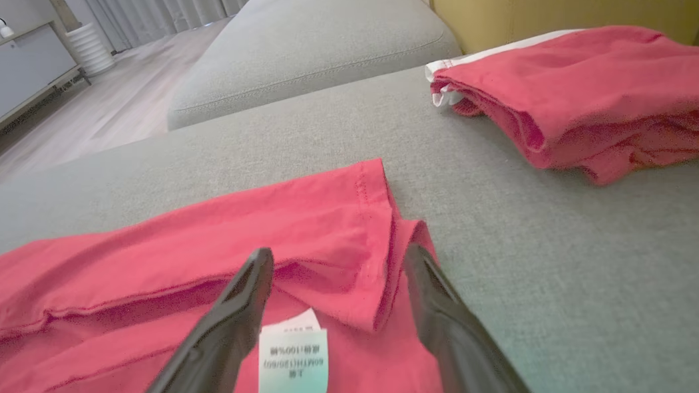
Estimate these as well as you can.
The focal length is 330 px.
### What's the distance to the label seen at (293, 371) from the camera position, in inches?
Close to 4 inches.

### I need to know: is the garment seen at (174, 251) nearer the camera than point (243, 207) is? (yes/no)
Yes

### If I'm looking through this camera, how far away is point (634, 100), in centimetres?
16 centimetres or so.

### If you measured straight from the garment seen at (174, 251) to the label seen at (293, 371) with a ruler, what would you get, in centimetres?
It comes to 11 centimetres.

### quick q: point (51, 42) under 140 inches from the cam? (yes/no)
Yes

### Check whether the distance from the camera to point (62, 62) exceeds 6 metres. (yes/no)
No

